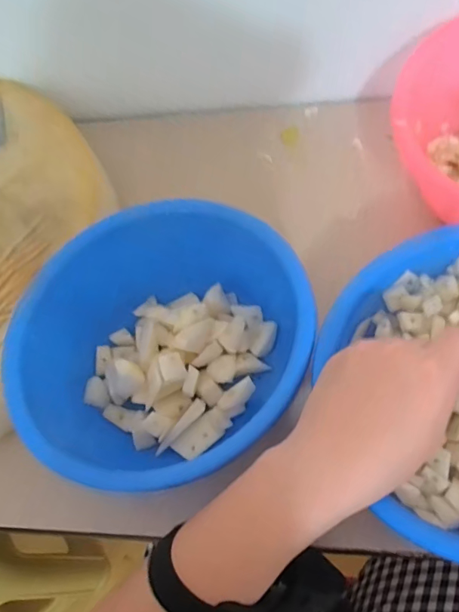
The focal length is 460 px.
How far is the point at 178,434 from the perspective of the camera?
0.359 metres

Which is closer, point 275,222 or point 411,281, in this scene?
point 411,281

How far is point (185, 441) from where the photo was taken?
360mm

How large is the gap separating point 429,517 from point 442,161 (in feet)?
1.064

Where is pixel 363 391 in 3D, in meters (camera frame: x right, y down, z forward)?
(0.070, 0.044, 0.229)

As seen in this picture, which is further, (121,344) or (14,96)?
(14,96)

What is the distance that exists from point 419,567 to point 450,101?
1.533ft

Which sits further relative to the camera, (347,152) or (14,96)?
(14,96)

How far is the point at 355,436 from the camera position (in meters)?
0.217

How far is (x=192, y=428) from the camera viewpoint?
36.2 centimetres

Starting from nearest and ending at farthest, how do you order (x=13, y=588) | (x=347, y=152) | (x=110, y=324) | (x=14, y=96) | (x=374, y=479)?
(x=374, y=479) → (x=110, y=324) → (x=347, y=152) → (x=14, y=96) → (x=13, y=588)

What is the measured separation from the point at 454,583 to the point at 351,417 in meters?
0.330

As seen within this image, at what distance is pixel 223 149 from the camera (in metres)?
0.517

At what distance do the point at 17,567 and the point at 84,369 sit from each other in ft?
2.350

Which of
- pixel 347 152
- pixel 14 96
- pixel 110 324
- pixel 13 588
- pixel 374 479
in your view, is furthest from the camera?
pixel 13 588

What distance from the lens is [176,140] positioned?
52.5 cm

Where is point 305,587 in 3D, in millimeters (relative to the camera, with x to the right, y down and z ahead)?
(48, 184, 268)

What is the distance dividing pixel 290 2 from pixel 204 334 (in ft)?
2.171

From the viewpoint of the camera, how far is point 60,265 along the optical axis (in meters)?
0.393

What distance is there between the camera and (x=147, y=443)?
1.211ft

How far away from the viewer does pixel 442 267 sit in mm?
325

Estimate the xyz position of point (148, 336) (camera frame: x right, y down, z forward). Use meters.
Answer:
(-0.064, 0.028, 0.388)

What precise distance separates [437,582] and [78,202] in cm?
50.2
